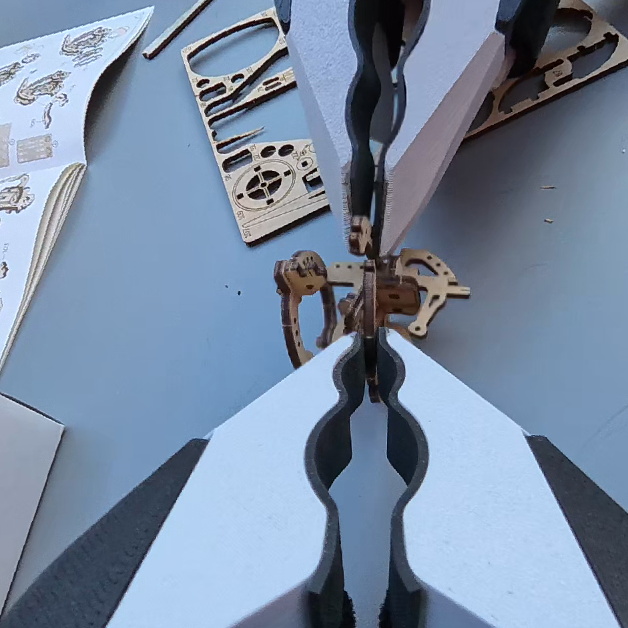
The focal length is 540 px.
What is the depth value of the spot at pixel <55, 416>? Answer in inches. -> 8.9 inches
how far away is the wooden model seen at <400, 293> from the camera in this shot
Answer in inches. -> 6.3 inches
depth of the spot at pixel <519, 344>
Answer in inches. -> 6.7 inches
Which one's further back, the spot at pixel <195, 175> or the spot at pixel <360, 428>? -> the spot at pixel <195, 175>
Checking: how far is the spot at pixel <112, 420> from my camera right now? Answer in inches. -> 8.4 inches
Range to the spot at pixel <305, 100>? Answer in inches. -> 6.7 inches
